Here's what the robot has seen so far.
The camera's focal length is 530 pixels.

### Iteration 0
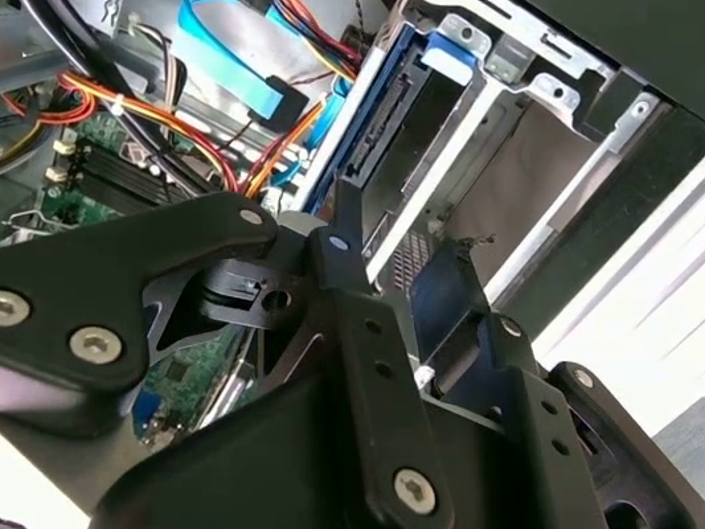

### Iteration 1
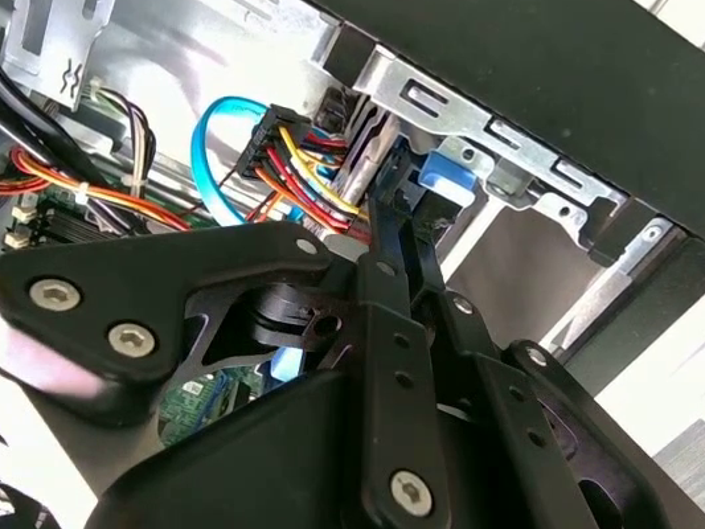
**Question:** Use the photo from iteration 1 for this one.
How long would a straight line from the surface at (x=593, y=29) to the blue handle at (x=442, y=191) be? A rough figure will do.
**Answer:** approx 55mm

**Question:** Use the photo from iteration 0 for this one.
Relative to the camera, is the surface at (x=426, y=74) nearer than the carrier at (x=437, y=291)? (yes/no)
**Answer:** No

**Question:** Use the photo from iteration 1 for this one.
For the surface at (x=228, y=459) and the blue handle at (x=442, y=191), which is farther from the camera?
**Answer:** That would be the blue handle at (x=442, y=191).

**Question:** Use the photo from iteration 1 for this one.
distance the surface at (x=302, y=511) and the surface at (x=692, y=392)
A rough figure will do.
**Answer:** Approximately 449mm.

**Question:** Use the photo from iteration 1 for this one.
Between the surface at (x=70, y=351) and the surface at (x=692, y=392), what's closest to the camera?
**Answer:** The surface at (x=70, y=351), I think.

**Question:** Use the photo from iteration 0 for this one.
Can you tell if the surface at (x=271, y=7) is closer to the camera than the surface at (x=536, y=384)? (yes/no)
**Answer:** No

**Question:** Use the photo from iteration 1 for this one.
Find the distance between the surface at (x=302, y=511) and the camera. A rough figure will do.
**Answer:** It's roughly 63mm from the lens.

